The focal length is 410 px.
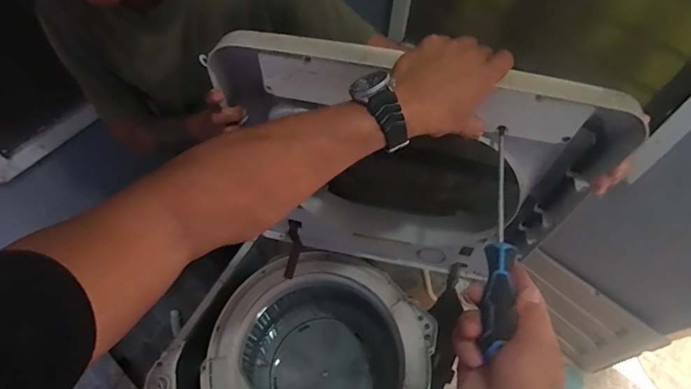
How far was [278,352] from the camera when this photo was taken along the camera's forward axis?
1.186 m

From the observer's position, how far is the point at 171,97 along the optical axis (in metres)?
0.655

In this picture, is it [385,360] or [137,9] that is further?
[385,360]

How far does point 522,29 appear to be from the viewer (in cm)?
98.3

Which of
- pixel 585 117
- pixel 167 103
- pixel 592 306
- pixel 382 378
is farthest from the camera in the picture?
pixel 592 306

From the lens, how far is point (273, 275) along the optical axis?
88.8 centimetres

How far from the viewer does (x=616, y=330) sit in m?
1.289

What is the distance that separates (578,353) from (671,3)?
3.794ft

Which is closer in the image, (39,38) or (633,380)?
(39,38)

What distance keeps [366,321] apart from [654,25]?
1.001 meters

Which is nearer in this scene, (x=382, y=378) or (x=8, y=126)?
(x=8, y=126)

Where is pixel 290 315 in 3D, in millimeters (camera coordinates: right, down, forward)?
(-164, 362, 1222)

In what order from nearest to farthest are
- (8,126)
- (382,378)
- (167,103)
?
(167,103) < (8,126) < (382,378)

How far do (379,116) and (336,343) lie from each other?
0.991 metres

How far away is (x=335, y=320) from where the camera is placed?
4.074 feet

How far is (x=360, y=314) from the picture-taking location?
1251mm

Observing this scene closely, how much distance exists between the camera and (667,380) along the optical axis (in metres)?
1.521

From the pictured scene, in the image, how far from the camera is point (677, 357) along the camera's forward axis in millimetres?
1543

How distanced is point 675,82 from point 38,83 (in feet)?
4.235

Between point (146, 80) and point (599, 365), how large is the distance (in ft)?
5.188

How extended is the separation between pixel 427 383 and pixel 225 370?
0.396m

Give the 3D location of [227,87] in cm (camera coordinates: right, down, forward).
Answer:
(-16.6, -15.0, 57.7)

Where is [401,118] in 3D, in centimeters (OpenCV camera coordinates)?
(5.1, -6.9, 37.3)
